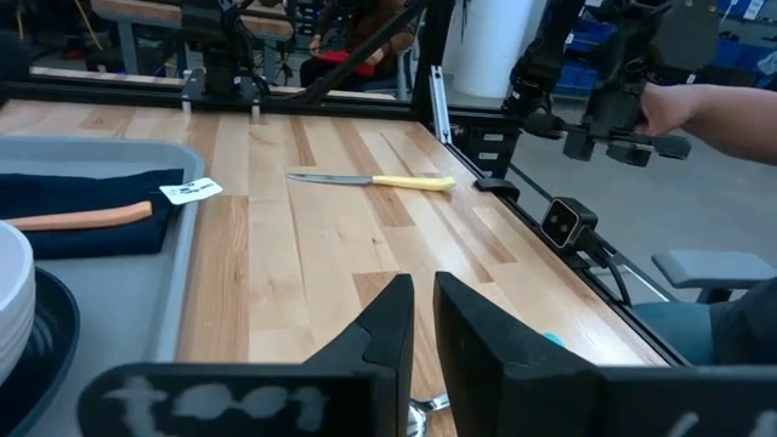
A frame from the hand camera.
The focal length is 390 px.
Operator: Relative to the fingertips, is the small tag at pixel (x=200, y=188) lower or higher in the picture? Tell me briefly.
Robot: The small tag at pixel (x=200, y=188) is higher in the picture.
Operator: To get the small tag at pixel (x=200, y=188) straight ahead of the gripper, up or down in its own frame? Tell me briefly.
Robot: It's down.
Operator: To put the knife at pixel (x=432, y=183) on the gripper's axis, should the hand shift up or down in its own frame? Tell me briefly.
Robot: It's down in the gripper's frame.
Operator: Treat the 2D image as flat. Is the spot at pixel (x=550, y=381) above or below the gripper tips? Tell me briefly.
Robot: The spot at pixel (x=550, y=381) appears below the gripper tips in the 2D image.
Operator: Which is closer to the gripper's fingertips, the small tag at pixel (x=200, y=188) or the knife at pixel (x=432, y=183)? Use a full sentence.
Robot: Between the small tag at pixel (x=200, y=188) and the knife at pixel (x=432, y=183), the closer to the fingers is the small tag.
